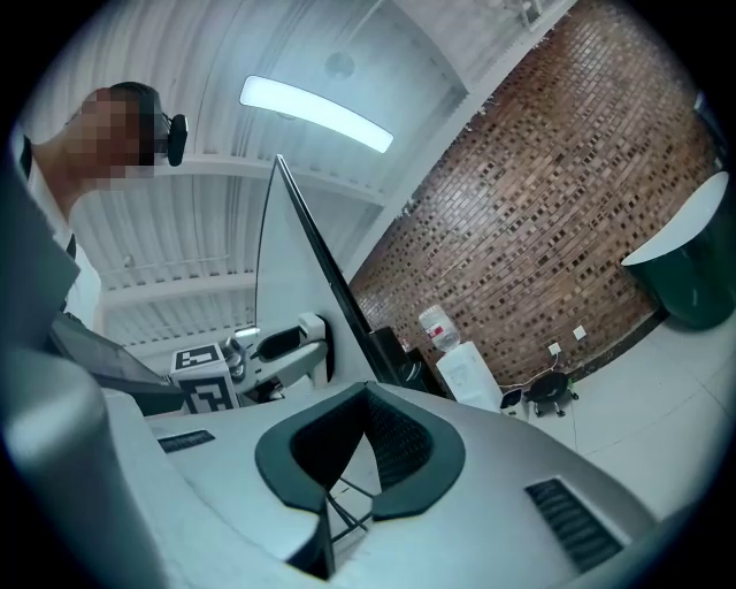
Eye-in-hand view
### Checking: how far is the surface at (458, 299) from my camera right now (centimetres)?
170.6 cm

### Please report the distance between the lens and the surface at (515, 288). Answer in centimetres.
126.7 cm

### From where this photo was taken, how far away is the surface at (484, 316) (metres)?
1.509 m

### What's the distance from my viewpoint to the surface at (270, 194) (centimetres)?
47.8 cm

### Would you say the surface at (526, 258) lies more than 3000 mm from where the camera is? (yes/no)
no

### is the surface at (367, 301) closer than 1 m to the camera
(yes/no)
no

